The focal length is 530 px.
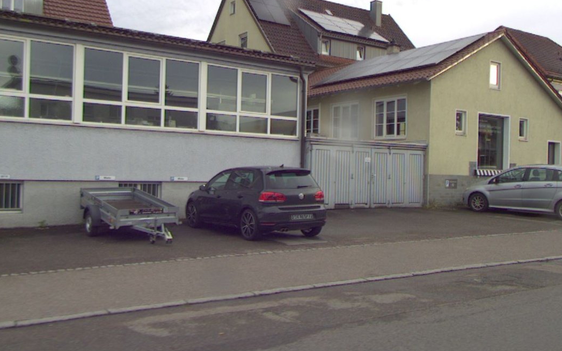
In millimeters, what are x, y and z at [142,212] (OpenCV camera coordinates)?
(-2797, 720, 10445)

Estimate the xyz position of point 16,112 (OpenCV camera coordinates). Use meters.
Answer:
(-6.14, -1.41, 11.76)

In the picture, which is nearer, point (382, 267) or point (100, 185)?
point (382, 267)

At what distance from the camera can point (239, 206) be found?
432 inches

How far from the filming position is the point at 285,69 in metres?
16.1

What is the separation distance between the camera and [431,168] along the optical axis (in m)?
19.4

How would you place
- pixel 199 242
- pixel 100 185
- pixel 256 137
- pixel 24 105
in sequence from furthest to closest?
pixel 256 137 > pixel 100 185 > pixel 24 105 > pixel 199 242

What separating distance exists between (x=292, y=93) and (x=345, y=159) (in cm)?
269

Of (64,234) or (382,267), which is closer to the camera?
(382,267)

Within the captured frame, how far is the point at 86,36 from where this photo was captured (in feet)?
40.7

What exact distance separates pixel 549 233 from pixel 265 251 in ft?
24.8

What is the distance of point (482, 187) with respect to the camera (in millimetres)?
18310

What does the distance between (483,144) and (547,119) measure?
9.23 feet

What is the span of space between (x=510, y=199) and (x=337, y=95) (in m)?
8.20

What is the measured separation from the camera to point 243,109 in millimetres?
15232

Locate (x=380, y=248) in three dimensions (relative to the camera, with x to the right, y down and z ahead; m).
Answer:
(1.79, 1.28, 9.89)

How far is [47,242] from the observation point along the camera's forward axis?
9.71 meters

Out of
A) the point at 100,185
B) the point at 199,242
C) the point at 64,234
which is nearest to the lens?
the point at 199,242

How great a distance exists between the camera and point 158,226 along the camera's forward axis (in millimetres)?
12065

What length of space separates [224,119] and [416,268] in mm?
9183

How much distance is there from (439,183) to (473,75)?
434 cm

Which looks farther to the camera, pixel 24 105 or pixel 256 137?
pixel 256 137

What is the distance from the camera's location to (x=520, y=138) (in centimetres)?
2264
